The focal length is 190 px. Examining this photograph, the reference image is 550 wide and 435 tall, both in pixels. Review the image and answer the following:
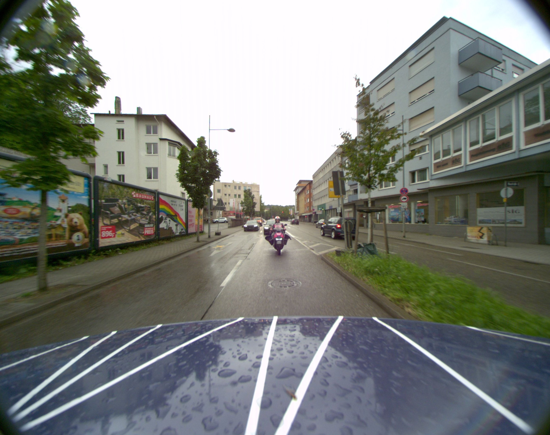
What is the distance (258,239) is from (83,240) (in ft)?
34.6

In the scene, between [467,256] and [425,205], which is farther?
[425,205]

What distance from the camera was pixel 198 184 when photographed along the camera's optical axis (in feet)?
39.7

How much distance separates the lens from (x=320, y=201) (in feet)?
168

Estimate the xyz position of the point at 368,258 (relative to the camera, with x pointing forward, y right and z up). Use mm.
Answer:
(5389, 2581, -1090)

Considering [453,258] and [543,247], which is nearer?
[453,258]

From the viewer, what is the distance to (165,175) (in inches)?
1251

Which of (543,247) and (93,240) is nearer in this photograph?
(93,240)

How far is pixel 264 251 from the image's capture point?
989 centimetres

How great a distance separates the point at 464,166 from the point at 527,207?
411cm

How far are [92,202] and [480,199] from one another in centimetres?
2441

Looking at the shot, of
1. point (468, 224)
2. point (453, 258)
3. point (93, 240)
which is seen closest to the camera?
point (93, 240)

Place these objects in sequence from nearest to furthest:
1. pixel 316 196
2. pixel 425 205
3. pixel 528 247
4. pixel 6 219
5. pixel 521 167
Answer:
pixel 6 219 → pixel 528 247 → pixel 521 167 → pixel 425 205 → pixel 316 196

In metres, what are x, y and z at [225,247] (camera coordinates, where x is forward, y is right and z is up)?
(11.98, -3.15, -1.70)

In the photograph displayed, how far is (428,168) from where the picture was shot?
60.9 ft

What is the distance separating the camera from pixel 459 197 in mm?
14781

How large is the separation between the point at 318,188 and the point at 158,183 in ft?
123

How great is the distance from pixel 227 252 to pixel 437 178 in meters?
17.8

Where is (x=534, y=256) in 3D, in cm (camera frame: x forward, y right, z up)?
(886, 1187, -167)

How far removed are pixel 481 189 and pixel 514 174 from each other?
171 cm

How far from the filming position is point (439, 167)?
1593 cm

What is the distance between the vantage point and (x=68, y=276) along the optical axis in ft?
18.2

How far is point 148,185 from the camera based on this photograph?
31.7 metres
